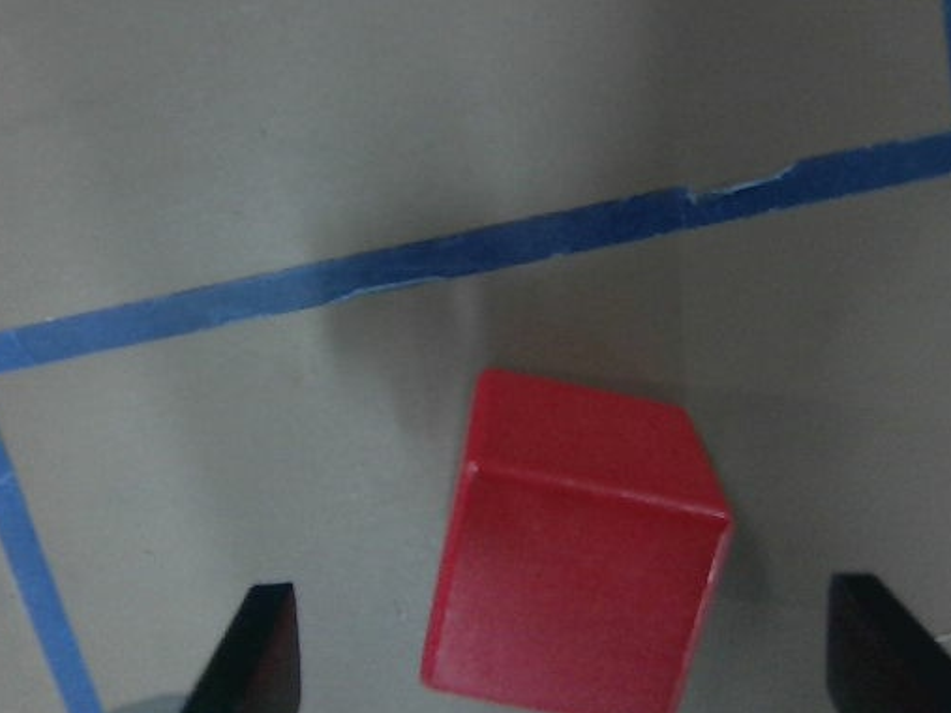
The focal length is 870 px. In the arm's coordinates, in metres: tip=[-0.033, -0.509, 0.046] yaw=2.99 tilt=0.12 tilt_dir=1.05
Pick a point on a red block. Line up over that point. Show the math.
Red block: at (589, 522)
Spot straight below the gripper: (556, 598)
Gap right in the image ≈ 0.007 m
Gap up in the image ≈ 0.015 m
Image right, in the arm's axes = (cos(yaw), sin(yaw)) = (cos(2.99), sin(2.99)) = (-0.989, 0.151)
Image up, in the arm's axes = (-sin(yaw), cos(yaw)) = (-0.151, -0.989)
Move = gap right × image right + gap up × image up = 0.007 × (-0.989, 0.151) + 0.015 × (-0.151, -0.989) = (-0.009, -0.014) m
New position = tip + move = (-0.033, -0.509) + (-0.009, -0.014) = (-0.042, -0.523) m
Distance to move = √((-0.009)² + (-0.014)²) = 0.017 m
Lined up before the move (within 0.02 m)? 0.017 < 0.02, so yes
